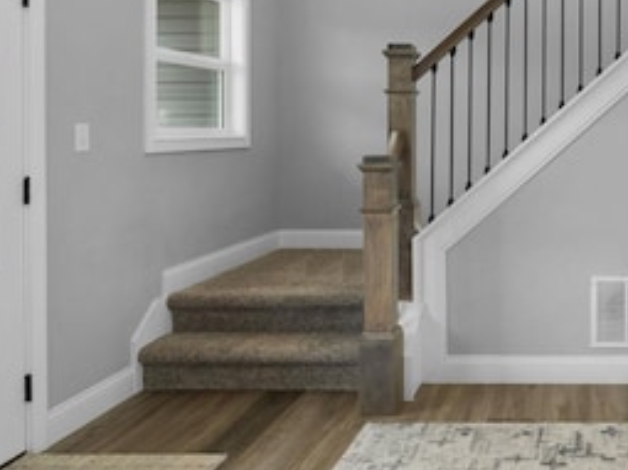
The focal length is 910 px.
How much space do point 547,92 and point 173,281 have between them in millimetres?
2803

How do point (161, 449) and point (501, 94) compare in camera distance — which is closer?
point (161, 449)

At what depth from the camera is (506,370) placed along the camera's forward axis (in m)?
4.60

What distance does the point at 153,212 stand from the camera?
4.73 metres

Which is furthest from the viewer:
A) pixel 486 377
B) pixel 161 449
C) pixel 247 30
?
pixel 247 30

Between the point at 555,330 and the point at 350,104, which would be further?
the point at 350,104

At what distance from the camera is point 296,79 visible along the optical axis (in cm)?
643

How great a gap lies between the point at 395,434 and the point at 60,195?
5.63 ft

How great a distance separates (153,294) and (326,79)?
2.29 m

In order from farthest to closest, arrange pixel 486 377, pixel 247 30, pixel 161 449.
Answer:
pixel 247 30 → pixel 486 377 → pixel 161 449

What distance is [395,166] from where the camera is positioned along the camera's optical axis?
4231 mm

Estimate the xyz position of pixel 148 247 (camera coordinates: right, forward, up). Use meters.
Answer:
(-0.80, 4.70, -0.05)

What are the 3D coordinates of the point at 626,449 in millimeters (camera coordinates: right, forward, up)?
(1258, 3616, -861)

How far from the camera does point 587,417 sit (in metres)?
4.04

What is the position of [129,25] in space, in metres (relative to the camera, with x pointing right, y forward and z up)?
(-0.87, 4.40, 1.00)

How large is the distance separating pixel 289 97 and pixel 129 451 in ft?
10.5

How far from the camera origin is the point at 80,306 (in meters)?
4.14

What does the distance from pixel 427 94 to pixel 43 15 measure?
302 cm

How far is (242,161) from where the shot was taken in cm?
586

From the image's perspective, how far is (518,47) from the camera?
6.03 meters

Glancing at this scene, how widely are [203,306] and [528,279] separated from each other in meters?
1.69

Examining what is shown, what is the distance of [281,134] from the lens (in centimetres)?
649

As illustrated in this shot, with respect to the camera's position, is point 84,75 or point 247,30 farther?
point 247,30
